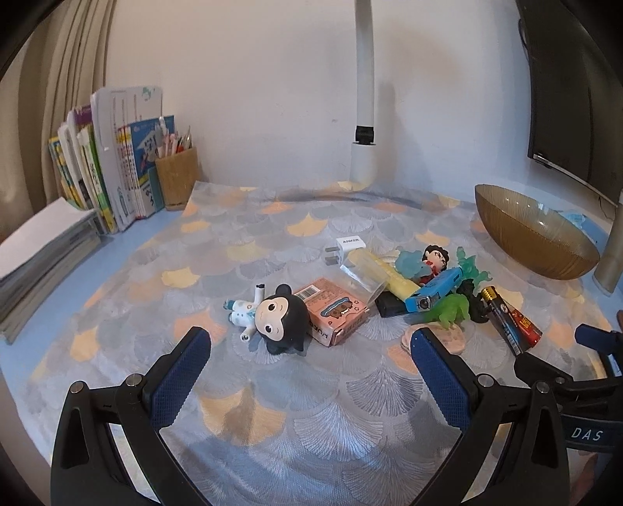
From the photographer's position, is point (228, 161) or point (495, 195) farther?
point (228, 161)

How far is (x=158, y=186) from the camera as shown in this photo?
427mm

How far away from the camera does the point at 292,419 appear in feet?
0.439

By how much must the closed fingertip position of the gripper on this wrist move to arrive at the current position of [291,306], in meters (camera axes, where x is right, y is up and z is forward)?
(-0.013, 0.001, 0.039)

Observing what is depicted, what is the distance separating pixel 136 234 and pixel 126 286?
0.170m

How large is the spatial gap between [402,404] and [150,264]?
335 mm

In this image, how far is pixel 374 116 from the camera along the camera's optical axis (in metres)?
0.388

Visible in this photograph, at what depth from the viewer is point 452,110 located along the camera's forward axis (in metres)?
0.345

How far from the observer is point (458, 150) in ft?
1.275

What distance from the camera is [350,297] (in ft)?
0.666

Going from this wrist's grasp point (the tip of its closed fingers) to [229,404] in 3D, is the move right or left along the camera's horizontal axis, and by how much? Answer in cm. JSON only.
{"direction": "left", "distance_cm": 5.6}

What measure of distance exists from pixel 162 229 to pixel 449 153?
57.5 centimetres

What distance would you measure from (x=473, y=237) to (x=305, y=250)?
27.0cm

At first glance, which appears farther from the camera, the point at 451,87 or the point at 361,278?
the point at 451,87

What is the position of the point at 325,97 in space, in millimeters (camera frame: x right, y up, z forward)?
(31, 307, 380)

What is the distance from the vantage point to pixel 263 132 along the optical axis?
434 mm

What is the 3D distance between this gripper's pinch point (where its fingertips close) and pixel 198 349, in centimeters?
6.2

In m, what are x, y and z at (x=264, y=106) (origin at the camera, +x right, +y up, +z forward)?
(-0.089, 0.306, 0.401)

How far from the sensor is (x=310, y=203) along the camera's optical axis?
15.02 inches

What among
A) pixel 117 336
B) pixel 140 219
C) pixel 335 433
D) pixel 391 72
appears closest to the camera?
pixel 335 433

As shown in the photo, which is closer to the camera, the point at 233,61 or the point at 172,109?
the point at 233,61

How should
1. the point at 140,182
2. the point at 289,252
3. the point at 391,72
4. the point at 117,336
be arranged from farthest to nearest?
1. the point at 140,182
2. the point at 391,72
3. the point at 289,252
4. the point at 117,336

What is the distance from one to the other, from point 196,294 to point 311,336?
13.2cm

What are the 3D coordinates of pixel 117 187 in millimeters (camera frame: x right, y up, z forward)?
(-376, 142, 341)

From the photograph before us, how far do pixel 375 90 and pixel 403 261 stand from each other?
1.149 ft

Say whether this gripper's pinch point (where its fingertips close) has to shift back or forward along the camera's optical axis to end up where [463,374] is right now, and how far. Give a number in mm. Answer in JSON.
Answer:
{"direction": "back", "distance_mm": 65}

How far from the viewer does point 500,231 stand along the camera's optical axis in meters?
0.241
